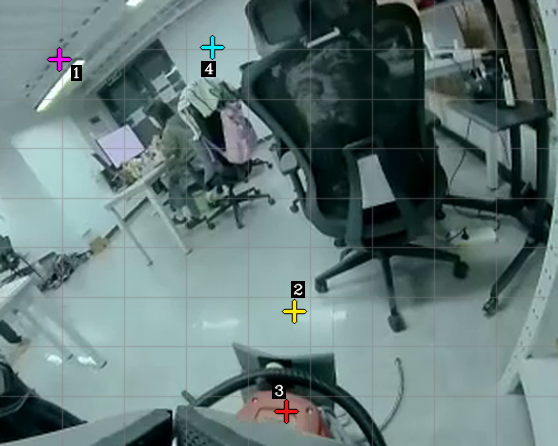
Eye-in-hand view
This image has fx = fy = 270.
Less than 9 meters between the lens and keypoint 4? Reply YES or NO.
YES
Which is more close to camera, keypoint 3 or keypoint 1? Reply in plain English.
Measured from the camera, the closer of keypoint 3 and keypoint 1 is keypoint 3.
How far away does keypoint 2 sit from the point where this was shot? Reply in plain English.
The camera sees keypoint 2 at a depth of 1.33 meters.
